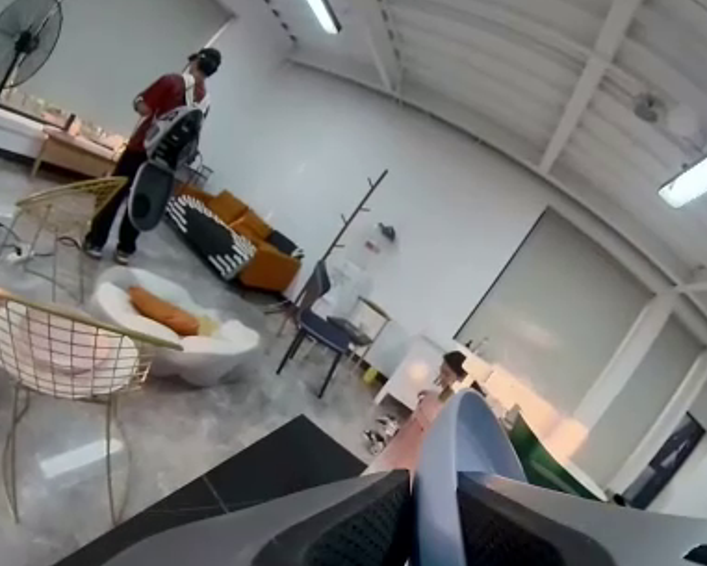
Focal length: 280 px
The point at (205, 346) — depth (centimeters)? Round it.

123 cm

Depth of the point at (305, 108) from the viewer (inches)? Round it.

139 in

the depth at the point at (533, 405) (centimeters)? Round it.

228 cm

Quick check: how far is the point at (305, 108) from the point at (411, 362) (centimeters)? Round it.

339 cm

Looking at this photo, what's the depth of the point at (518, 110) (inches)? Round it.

86 in

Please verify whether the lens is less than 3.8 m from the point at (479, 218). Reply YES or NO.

YES

